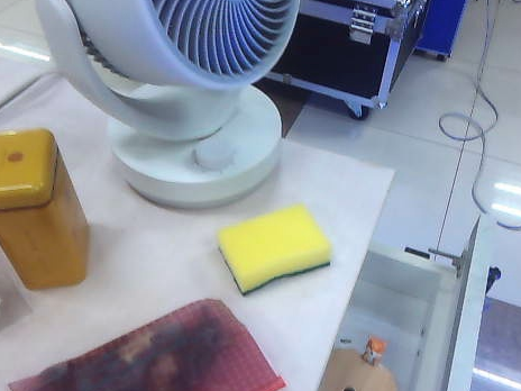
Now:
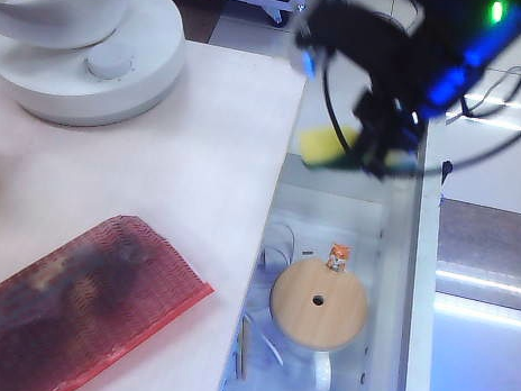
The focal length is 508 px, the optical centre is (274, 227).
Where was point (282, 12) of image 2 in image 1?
[363, 107]
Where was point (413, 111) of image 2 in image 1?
moved
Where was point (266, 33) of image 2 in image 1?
[346, 124]
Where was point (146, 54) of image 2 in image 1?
[246, 151]
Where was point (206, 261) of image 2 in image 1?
[280, 352]
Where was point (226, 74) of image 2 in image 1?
[315, 173]
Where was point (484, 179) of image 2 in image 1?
out of view
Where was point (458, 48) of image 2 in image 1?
moved
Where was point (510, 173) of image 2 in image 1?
out of view
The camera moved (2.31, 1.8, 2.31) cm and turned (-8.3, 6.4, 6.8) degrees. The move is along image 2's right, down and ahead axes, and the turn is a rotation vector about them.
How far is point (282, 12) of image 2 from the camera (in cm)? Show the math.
Same point in image 1: (363, 107)
Lens distortion: small
Corrected for the turn = (363, 107) rotated by (8.3, -6.4, -6.8) degrees = (289, 21)
Disparity in y = 21 − 12 = 9 px, too small to triangulate
Depth ≈ 184.5 cm
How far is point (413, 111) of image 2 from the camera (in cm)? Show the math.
Same point in image 1: it moved, so can't triangulate
Depth ≈ 38.4 cm
